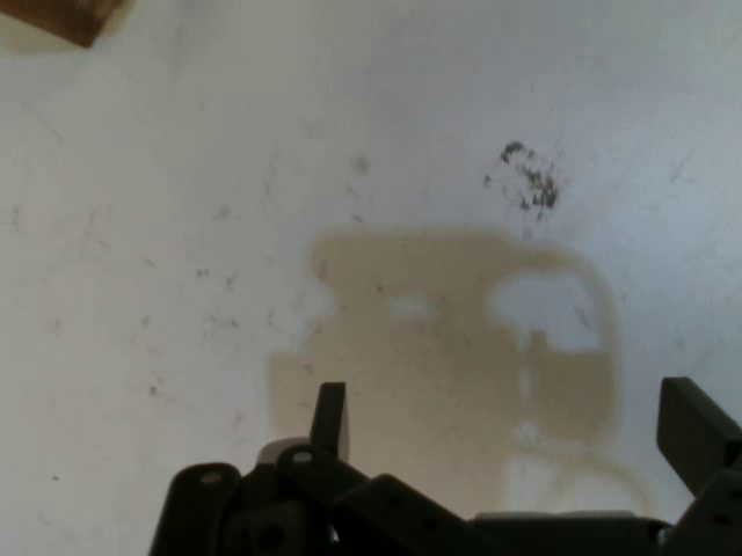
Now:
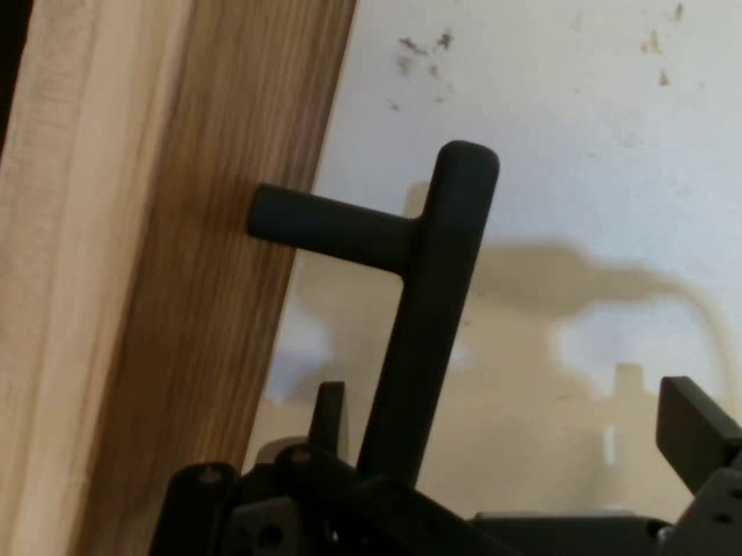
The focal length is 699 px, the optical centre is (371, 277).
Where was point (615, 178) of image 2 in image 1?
out of view
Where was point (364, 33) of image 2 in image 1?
out of view
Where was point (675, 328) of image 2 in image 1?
out of view
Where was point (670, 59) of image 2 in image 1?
out of view
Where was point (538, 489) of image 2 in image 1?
out of view
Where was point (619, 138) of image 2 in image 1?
out of view
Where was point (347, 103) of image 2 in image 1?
out of view
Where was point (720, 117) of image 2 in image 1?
out of view
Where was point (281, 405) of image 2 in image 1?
out of view
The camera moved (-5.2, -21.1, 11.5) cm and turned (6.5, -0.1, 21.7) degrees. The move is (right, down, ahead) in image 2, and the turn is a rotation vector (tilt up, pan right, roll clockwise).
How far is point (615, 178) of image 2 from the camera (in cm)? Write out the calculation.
Same point in image 1: out of view, so can't triangulate
Estimated depth ≈ 21.9 cm
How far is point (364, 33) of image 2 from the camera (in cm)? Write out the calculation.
Same point in image 1: out of view, so can't triangulate
Estimated depth ≈ 23.0 cm
